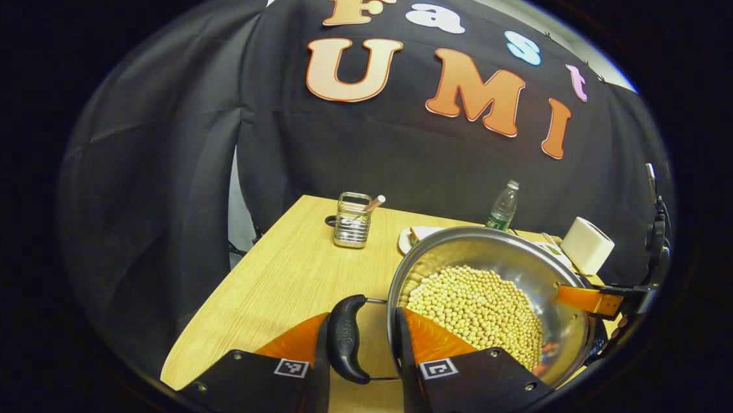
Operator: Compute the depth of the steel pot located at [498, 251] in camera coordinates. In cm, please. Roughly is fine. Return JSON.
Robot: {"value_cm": 25}
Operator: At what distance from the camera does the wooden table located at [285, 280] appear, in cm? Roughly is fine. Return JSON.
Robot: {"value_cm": 31}
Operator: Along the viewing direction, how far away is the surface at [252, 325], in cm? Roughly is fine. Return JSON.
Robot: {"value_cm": 21}
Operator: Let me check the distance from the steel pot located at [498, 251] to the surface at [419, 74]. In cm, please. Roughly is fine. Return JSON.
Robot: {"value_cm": 61}
